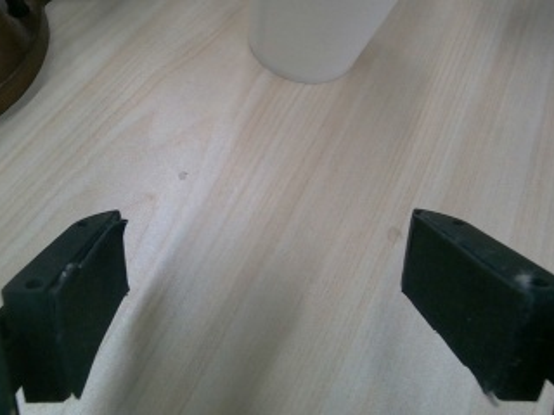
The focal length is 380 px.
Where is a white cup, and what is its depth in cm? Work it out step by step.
Location: (310, 35)
Endpoints: (250, 41), (367, 41)
Apparent size = 367 − 250 = 117 px
Physical size ≈ 5.0 cm
Distance = focal length × physical size / apparent size = 380 × 5.0 / 117 = 16.2 cm
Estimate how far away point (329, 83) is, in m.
0.172
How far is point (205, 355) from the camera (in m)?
0.121
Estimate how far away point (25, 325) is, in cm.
6.4
